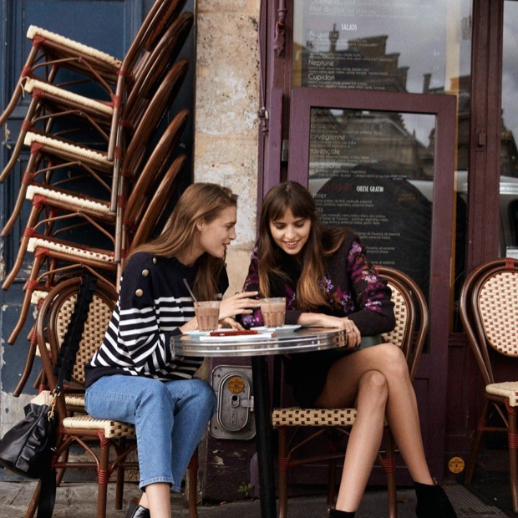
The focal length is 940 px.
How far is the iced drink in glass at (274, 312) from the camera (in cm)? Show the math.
Endpoints: (273, 297), (273, 327)
True size ≈ 10.8 cm
Size in the image = 327 - 297 = 30 px
Distance = focal length * true size / size in the image = 940 * 10.8 / 30 = 338.4 cm
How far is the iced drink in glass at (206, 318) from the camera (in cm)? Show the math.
Endpoints: (208, 300), (208, 331)
True size ≈ 10.9 cm
Size in the image = 331 - 300 = 31 px
Distance = focal length * true size / size in the image = 940 * 10.9 / 31 = 330.5 cm
